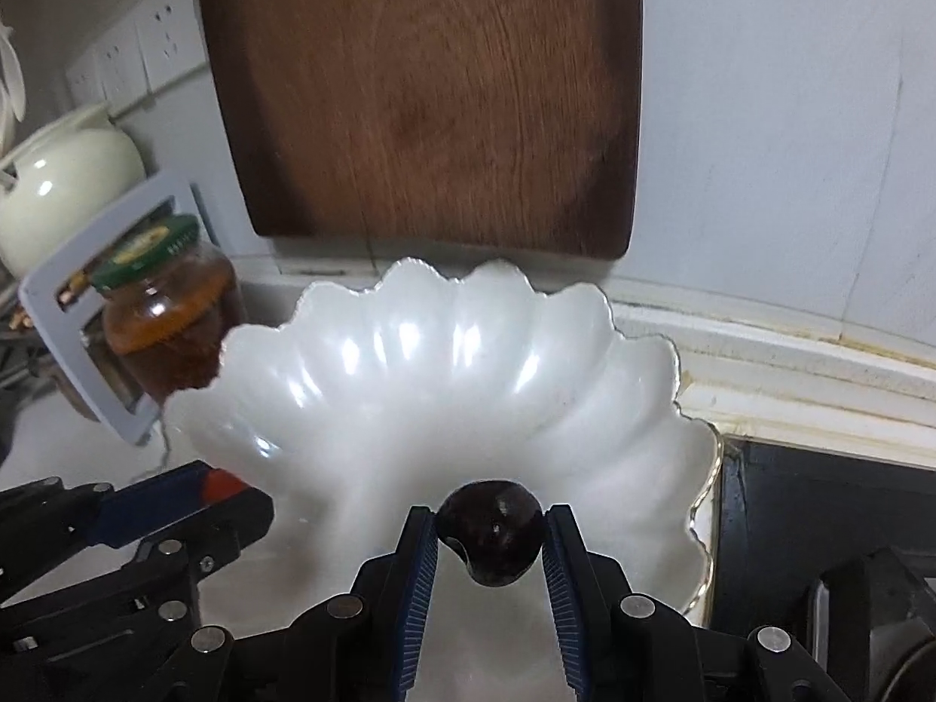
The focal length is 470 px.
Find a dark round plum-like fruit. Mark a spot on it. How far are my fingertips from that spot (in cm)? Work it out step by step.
Where the fingertips would meet: pixel (492, 521), depth ≈ 12.9 cm
Dark round plum-like fruit: pixel (492, 522), depth ≈ 11.2 cm
Forward = object depth − fingertip depth = 11.2 − 12.9 = -1.7 cm
Right of the fingertips ≈ 0.0 cm
Down from the fingertips ≈ -0.4 cm
Distance = √(forward² + right² + down²) = √((-1.7)² + 0.0² + (-0.4)²) = 1.7 cm
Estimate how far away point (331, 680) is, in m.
0.058
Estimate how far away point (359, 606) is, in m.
0.077
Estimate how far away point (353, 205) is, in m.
0.267
